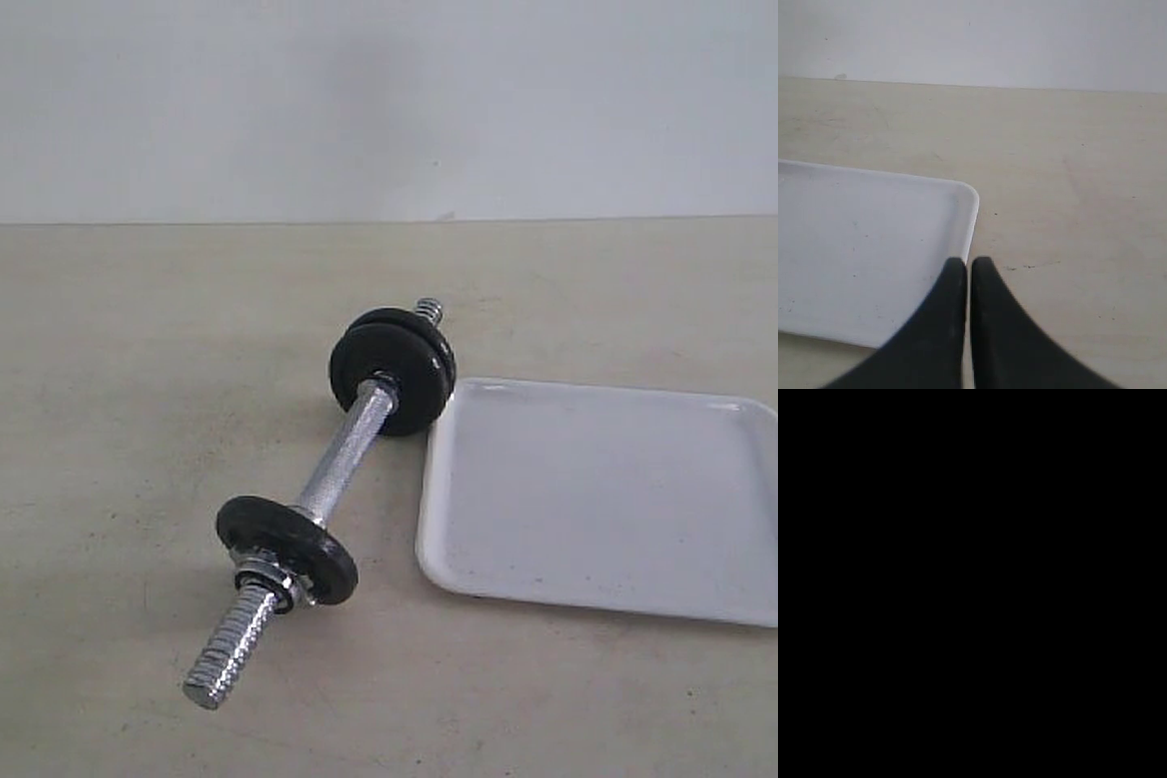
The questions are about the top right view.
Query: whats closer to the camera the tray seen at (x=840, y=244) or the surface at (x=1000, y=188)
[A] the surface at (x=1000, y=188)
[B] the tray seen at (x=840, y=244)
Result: B
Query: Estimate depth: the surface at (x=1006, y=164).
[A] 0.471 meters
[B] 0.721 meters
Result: A
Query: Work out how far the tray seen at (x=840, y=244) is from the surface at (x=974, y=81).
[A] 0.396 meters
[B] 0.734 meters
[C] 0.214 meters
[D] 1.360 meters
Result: A
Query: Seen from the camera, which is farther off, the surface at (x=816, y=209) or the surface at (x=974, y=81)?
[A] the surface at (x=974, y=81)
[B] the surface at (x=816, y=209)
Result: A
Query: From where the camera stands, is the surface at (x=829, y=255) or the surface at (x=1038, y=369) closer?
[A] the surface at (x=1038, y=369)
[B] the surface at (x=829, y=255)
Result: A
